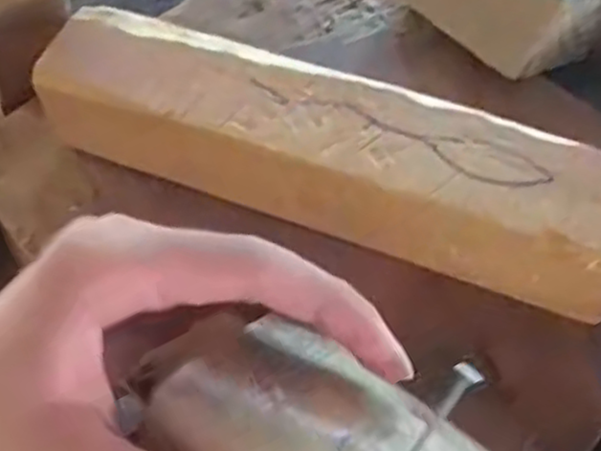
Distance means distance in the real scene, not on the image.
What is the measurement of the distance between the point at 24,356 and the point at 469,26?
229 millimetres

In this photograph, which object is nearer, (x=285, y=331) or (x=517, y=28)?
(x=285, y=331)

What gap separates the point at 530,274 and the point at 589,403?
50mm

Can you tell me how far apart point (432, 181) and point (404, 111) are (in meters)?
0.031

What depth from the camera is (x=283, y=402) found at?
0.198 m

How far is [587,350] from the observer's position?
0.883 ft

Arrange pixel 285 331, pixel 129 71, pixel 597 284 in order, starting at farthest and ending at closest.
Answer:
pixel 129 71 → pixel 597 284 → pixel 285 331

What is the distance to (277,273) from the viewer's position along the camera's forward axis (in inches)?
7.40

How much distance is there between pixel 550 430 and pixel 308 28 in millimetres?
203

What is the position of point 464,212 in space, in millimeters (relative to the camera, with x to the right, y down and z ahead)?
(54, -4, 246)

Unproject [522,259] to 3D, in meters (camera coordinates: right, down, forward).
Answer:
(0.075, 0.012, 0.252)

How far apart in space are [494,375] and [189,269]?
0.132m

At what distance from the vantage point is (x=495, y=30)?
0.316 metres

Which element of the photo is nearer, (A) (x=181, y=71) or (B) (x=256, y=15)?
(A) (x=181, y=71)

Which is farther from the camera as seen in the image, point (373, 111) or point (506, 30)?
point (506, 30)

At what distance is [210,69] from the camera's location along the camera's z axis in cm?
27.7

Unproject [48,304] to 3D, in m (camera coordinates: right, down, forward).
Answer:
(-0.064, 0.020, 0.186)

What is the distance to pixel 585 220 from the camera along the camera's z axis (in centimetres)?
24.6

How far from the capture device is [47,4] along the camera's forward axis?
0.995 feet

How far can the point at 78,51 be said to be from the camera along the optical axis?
0.919ft

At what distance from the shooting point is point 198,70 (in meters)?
0.277

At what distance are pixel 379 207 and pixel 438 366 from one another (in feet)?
0.203

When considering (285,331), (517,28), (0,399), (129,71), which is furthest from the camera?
(517,28)
